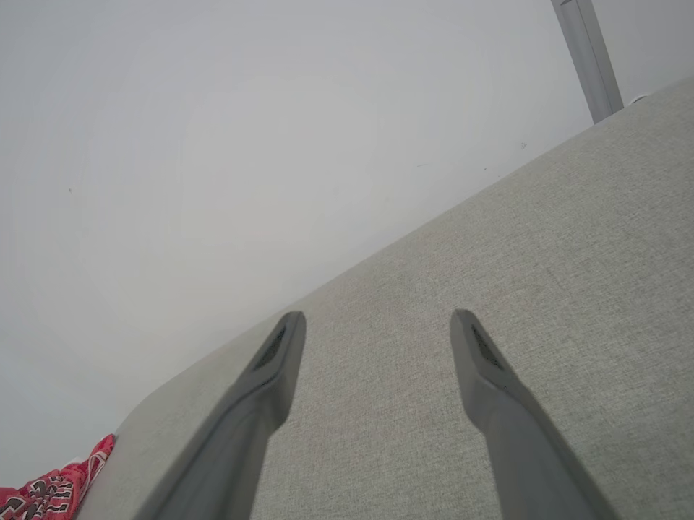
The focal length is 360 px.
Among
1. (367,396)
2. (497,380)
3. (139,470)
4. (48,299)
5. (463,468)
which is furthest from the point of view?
(48,299)

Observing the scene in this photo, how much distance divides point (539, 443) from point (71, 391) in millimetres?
1131

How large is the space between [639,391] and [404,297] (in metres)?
0.198

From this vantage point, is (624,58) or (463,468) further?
(624,58)

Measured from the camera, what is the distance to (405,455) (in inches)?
8.84

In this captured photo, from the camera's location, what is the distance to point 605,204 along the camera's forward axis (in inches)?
10.53

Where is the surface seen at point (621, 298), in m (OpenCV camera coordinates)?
(0.165, 0.023, 0.203)

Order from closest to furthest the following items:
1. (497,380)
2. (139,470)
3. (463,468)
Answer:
(497,380) < (463,468) < (139,470)

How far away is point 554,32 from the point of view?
1.508 feet

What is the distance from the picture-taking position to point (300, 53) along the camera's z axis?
49.4 centimetres

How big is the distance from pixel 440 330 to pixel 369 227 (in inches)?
14.46

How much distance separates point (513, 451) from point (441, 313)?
0.758ft

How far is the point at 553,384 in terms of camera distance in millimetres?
195

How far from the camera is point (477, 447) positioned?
200 millimetres

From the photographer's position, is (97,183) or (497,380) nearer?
(497,380)

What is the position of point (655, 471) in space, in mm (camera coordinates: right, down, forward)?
(135, 93, 144)

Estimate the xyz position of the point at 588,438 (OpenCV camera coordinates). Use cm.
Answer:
(11.9, 8.8, 16.7)

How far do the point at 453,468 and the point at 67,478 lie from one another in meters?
0.603

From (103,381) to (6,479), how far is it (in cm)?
29.4

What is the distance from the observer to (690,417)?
0.147 m

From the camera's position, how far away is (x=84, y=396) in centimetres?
90.5

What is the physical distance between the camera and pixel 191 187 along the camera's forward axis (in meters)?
0.605

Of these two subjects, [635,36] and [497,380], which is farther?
[635,36]
